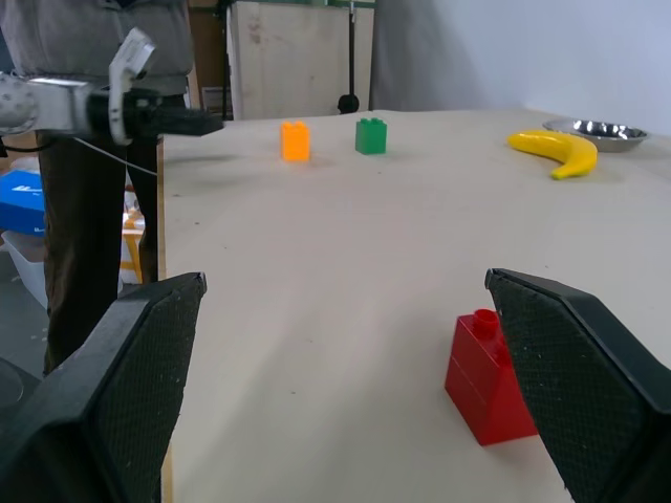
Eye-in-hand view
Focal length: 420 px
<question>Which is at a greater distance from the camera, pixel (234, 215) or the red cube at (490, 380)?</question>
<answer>pixel (234, 215)</answer>
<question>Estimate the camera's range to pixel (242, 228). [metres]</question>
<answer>0.327 m</answer>
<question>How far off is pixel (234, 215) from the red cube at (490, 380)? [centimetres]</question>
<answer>25.9 cm</answer>
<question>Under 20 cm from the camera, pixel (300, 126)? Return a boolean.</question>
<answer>false</answer>
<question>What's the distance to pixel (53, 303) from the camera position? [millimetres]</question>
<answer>983 mm</answer>
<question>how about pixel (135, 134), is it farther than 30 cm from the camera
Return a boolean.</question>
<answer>true</answer>
